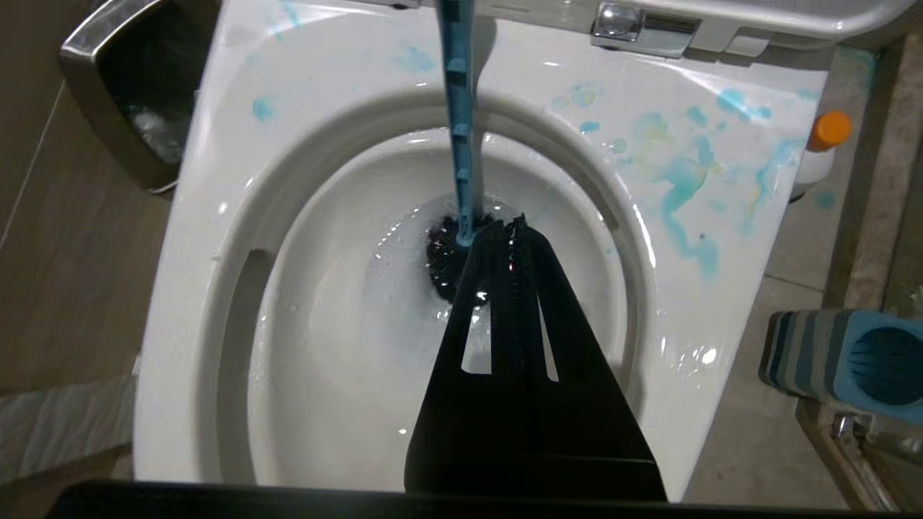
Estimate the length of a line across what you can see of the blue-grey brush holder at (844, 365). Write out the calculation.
Real size ≈ 10.8 cm
Edge pixels: (837, 409), (855, 310)
Size in the image = sqrt((855 - 837)^2 + (409 - 310)^2) = 101 px
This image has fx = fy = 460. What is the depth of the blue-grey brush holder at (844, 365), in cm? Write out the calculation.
Depth = focal length * real size / size in the image = 460 * 10.8 / 101 = 49.2 cm
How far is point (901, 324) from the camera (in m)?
0.472
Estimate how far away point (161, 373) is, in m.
0.302
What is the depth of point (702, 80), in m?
0.285
